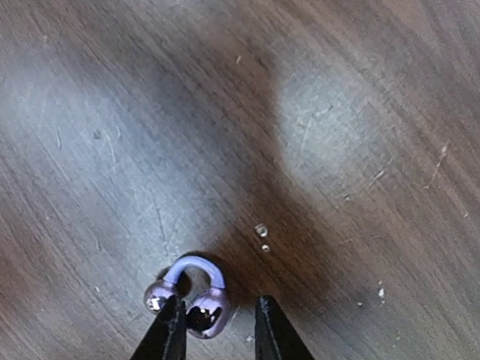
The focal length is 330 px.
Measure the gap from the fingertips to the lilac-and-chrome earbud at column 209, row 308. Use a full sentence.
The straight-line distance between the gripper tips and the lilac-and-chrome earbud at column 209, row 308 is 5 mm.
